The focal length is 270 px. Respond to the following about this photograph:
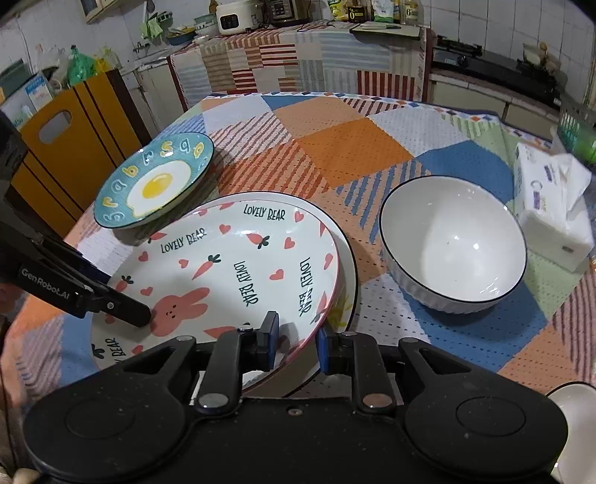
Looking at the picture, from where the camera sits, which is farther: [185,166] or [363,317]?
[185,166]

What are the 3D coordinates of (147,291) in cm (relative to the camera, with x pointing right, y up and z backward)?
(-12.8, -2.9, -21.7)

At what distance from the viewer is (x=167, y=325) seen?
0.184 metres

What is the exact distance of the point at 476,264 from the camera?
0.198 m

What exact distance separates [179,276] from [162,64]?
5.501 ft

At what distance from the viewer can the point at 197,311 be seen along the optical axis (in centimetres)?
19.2

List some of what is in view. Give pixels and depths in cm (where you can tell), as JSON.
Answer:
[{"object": "white black-rimmed plate", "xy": [348, 276]}, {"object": "tissue pack", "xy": [551, 209]}, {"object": "white ribbed bowl", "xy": [455, 242], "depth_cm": 21.4}, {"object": "bunny plate", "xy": [238, 268], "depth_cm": 21.3}]

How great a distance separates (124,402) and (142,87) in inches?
80.13

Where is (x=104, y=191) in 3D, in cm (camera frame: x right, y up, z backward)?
(-29.1, 10.2, -34.3)

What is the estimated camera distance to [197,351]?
86mm

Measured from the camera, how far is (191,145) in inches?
14.88

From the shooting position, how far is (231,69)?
114.6 centimetres

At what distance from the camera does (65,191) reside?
0.465 metres

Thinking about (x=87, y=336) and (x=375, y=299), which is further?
(x=87, y=336)

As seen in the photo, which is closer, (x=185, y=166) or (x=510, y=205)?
(x=510, y=205)

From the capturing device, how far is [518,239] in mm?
159

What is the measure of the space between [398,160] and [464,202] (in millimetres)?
134

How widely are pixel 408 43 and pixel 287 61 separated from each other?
0.546 metres
